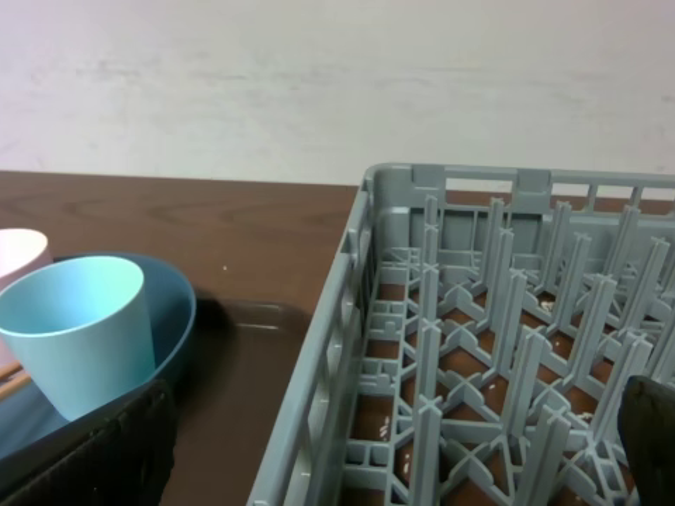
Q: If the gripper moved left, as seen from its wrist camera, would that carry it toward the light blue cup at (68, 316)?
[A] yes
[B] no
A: [A]
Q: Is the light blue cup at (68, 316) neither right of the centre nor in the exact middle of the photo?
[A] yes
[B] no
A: [A]
